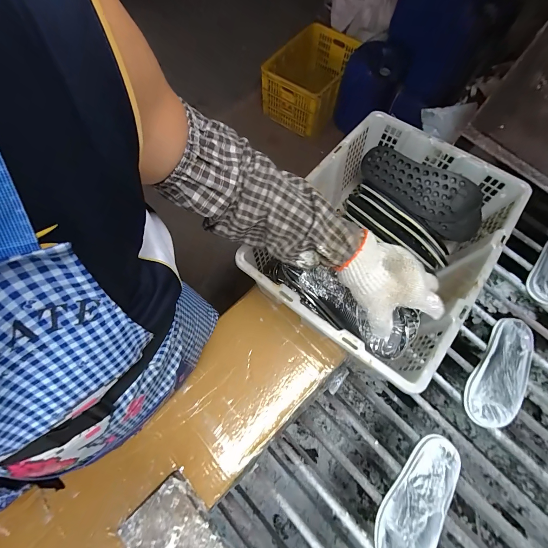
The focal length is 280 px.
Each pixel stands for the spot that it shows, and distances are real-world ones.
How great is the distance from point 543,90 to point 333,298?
19.60 inches

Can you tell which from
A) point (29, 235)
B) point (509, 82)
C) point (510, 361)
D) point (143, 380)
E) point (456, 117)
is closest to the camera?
point (29, 235)

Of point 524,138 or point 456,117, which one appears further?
point 456,117

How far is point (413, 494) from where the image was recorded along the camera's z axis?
506 millimetres

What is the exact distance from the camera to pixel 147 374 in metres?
0.326

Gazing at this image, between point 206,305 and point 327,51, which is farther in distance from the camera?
point 327,51

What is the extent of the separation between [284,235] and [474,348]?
881 millimetres

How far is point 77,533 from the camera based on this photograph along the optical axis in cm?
45.9

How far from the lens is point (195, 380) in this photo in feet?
1.798

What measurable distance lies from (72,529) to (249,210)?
0.599 metres

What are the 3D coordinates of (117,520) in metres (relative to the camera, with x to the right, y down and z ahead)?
(-0.263, 0.415, 0.467)

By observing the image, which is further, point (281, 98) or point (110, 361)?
point (281, 98)

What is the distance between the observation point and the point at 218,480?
48.8 centimetres

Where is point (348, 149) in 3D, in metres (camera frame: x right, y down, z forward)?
(0.163, -0.272, 0.608)

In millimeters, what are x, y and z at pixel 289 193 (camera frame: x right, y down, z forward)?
(19, -98, 337)

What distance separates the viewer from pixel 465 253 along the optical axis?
0.546m

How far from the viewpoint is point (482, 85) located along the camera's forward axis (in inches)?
37.33

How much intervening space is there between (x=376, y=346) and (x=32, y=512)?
2.080 ft

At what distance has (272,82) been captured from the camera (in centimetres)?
178.4

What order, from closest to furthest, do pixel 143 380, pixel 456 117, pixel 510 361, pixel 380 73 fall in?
pixel 143 380, pixel 510 361, pixel 456 117, pixel 380 73

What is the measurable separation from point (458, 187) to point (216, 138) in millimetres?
529

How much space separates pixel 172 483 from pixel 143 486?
2.38 inches

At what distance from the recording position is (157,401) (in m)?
0.361
